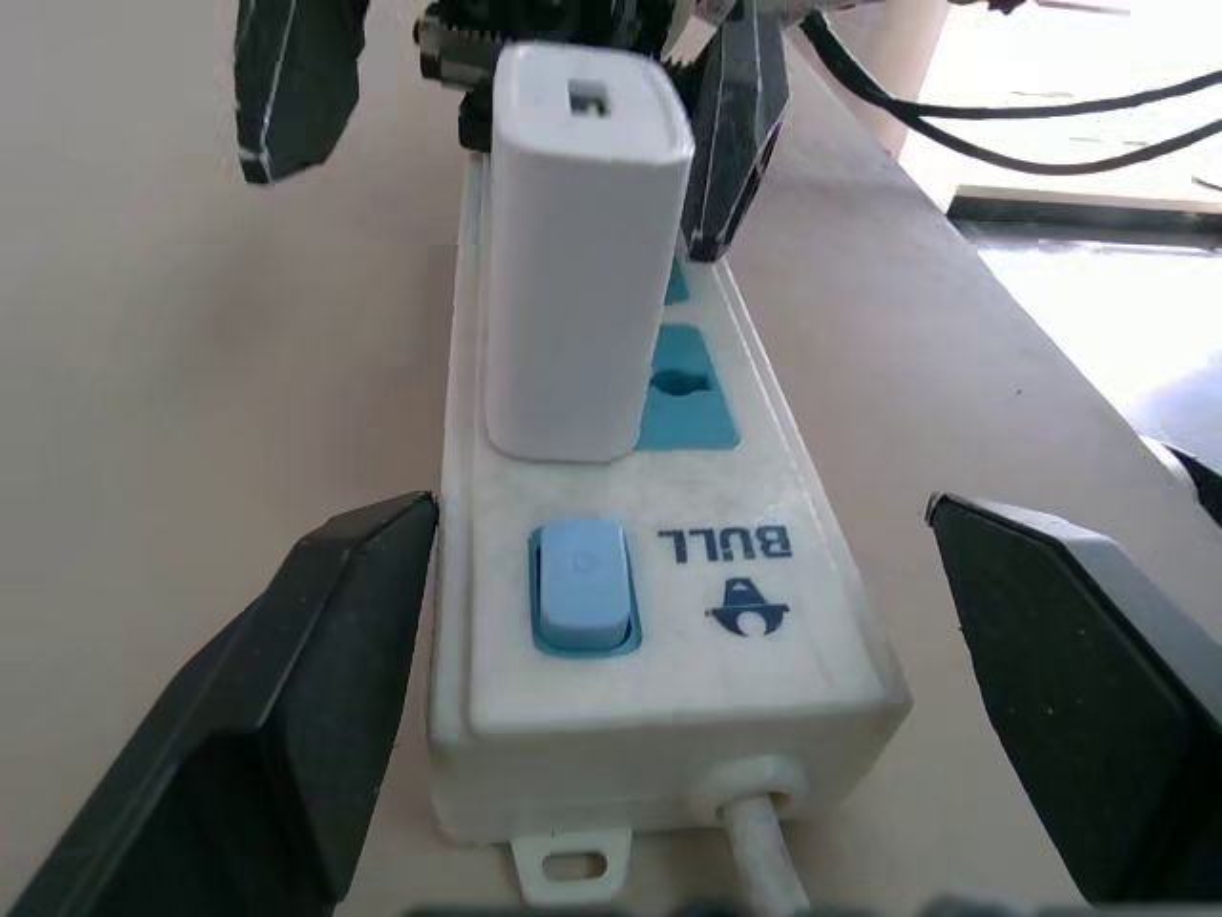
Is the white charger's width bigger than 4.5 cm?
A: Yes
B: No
B
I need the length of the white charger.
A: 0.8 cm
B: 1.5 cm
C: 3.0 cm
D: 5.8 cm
D
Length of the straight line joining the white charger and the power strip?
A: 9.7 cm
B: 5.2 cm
B
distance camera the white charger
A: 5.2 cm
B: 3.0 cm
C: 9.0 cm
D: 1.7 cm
C
